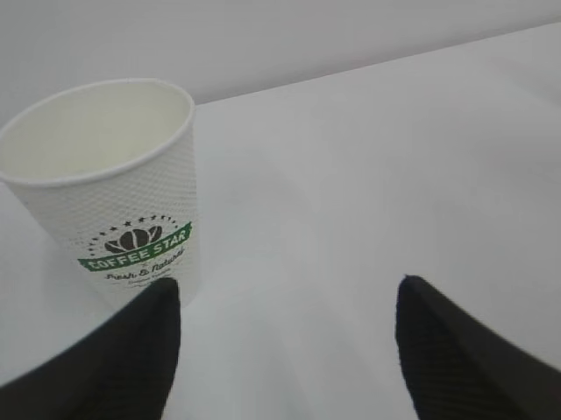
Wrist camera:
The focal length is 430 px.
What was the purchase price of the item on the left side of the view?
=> The price cannot be determined from the photo.
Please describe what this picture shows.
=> The picture shows a white paper cup with a green and black printed logo on a plain pale surface, with two dark gripper fingers at the lower edge.
What's the 3D distance the point at <436, 82> to the cup at <110, 187> in mm? Leave out the unit.
=> 470
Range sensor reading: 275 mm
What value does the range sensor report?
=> 275 mm.
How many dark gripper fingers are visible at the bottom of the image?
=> Two fingers.
Depth of the cup at <110, 187> from the viewer in mm? Leave out the unit.
=> 195
What depth would a depth sensor at the camera report for the point at <367, 73> in mm? Leave out the unit.
=> 567
